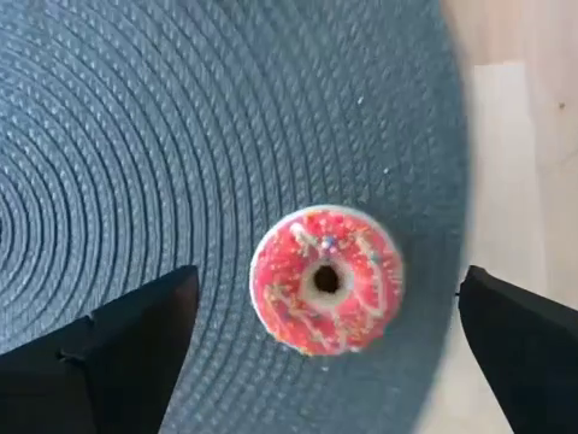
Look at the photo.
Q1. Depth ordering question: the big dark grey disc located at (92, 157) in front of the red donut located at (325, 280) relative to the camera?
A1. Nope

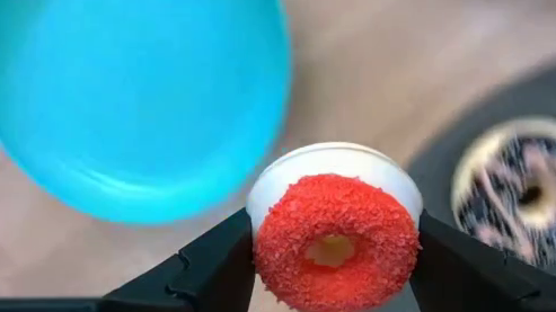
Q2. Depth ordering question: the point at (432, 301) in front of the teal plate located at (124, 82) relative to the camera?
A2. Yep

